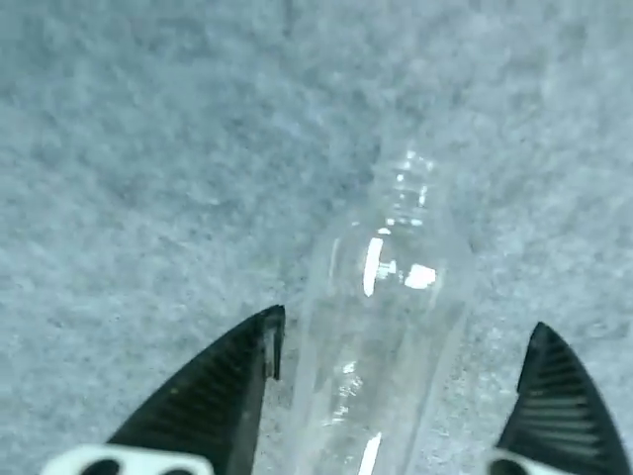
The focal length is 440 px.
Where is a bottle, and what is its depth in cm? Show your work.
Pixel: (388, 296)
Opposite edges: (305, 295), (463, 331)
Span in pixels = sqrt((463 - 305)^2 + (331 - 295)^2) = 162 px
Physical span: about 5.3 cm
Distance = focal length * physical span / span in pixels = 440 * 5.3 / 162 = 14.4 cm
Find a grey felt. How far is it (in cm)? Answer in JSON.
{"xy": [185, 139], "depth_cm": 12.2}
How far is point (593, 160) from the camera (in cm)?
11.9
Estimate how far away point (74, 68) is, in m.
0.115
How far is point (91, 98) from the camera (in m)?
0.119
